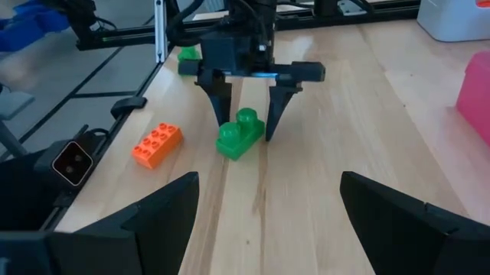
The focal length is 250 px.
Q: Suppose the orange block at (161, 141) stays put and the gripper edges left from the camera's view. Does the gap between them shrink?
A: Yes
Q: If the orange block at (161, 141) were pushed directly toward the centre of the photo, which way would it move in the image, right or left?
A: Right
